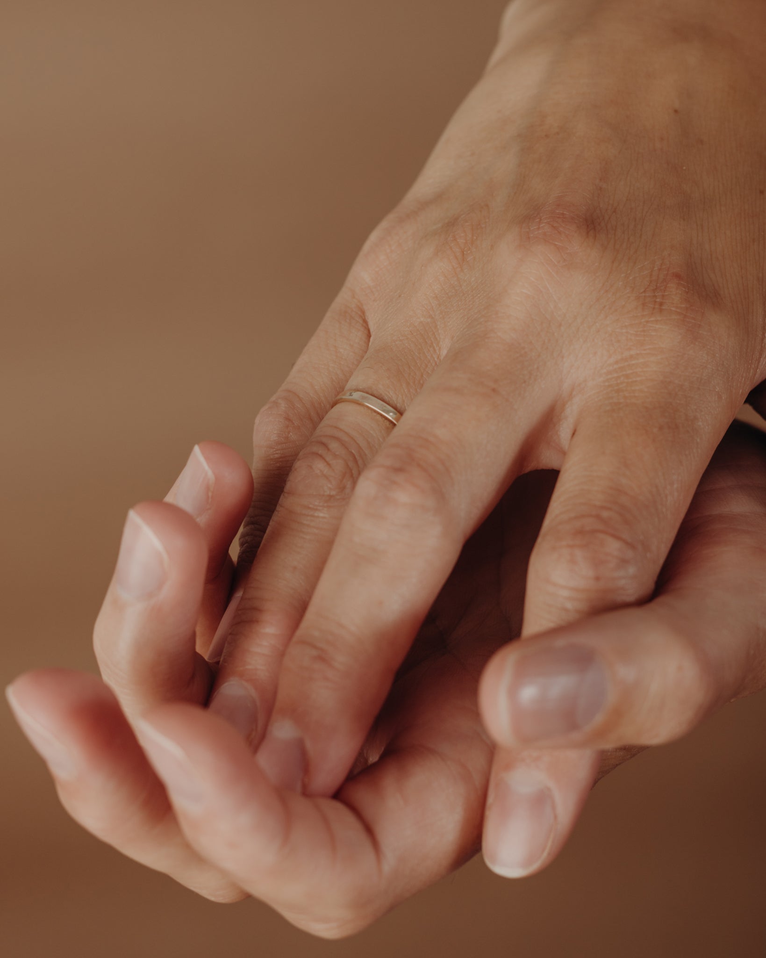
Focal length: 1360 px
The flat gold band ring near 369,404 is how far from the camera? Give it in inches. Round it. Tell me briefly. Looking through the camera, the flat gold band ring near 369,404 is about 10 inches away.
